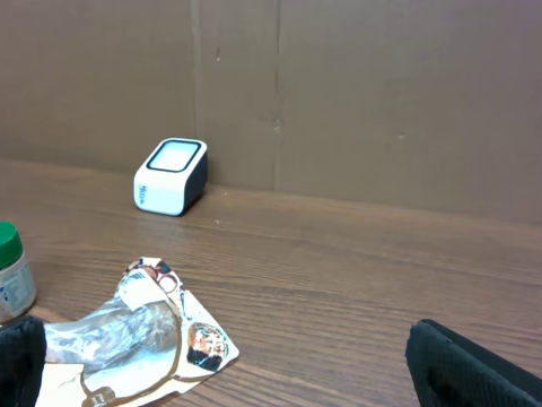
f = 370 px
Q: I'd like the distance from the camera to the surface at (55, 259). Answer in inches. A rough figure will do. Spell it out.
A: Seventeen inches
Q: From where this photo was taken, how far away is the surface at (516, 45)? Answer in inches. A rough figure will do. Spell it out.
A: Twenty inches
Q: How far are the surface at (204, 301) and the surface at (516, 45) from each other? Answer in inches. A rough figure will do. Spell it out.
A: Twenty inches
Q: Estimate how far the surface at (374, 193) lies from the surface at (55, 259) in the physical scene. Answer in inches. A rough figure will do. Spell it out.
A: Nineteen inches
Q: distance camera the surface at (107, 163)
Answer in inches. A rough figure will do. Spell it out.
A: Thirty inches
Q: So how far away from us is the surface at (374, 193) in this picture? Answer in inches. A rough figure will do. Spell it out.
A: Twenty-four inches
